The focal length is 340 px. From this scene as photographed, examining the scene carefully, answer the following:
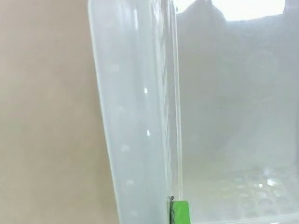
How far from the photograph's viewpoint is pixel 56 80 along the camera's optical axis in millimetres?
187

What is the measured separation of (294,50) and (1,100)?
0.173 m

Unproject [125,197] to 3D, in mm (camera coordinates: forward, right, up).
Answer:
(83, -6, -21)

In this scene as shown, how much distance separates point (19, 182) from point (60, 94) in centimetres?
7.7

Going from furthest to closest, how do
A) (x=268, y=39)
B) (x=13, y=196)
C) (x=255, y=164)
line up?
(x=13, y=196), (x=255, y=164), (x=268, y=39)

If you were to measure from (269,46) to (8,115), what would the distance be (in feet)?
0.520

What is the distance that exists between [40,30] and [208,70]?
0.310ft

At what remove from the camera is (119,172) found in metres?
0.081

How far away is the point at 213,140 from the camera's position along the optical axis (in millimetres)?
191

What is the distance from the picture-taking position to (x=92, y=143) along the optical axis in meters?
0.201

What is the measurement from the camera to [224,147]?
0.191 metres

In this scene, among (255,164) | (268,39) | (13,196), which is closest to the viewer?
(268,39)

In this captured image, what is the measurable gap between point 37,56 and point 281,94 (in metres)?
0.137

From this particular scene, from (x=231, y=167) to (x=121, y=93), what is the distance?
13.9cm

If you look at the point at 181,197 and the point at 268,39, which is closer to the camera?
the point at 268,39

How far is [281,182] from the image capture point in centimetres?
19.9

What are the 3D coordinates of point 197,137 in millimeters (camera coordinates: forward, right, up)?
(191, 27, -14)

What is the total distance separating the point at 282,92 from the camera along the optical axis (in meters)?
0.175

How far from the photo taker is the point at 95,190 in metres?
0.214

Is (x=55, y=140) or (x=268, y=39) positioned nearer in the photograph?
(x=268, y=39)

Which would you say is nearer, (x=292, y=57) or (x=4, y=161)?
(x=292, y=57)

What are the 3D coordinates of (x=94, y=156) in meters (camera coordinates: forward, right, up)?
(0.204, -0.034, -0.027)

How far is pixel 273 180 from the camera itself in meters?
0.199
